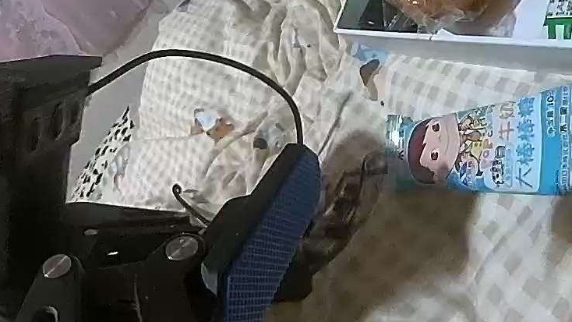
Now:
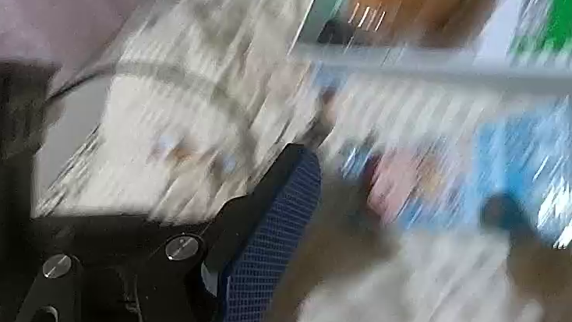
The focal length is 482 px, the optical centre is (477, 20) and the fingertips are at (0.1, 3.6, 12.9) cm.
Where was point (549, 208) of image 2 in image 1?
out of view
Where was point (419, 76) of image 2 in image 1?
[458, 51]
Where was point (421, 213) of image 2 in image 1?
[467, 176]
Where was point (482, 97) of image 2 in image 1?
[519, 70]
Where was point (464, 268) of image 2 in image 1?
[508, 223]
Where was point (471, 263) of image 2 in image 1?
[515, 218]
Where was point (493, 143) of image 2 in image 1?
[531, 111]
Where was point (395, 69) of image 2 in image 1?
[435, 44]
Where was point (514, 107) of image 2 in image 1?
[548, 80]
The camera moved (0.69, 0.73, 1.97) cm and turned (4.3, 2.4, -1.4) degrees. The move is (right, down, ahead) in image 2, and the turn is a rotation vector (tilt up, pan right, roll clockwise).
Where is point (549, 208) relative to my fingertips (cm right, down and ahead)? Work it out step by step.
In image 1: out of view, so can't triangulate
Depth ≈ 14.0 cm
Right of the camera ≈ 2.2 cm
Down from the camera ≈ 5.8 cm
Offset = (right, down, depth) - fingertips = (2.2, 5.8, 14.0) - (0.1, 3.6, 12.9) = (2.1, 2.2, 1.1) cm
Is that point where the fingertips would close? no
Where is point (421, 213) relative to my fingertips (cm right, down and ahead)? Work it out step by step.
In image 1: (467, 176)
Lens distortion: too large to triangulate
Depth ≈ 17.7 cm
Right of the camera ≈ -2.2 cm
Down from the camera ≈ 7.5 cm
Offset = (right, down, depth) - fingertips = (-2.2, 7.5, 17.7) - (0.1, 3.6, 12.9) = (-2.3, 3.9, 4.8) cm
Is that point where the fingertips would close? no
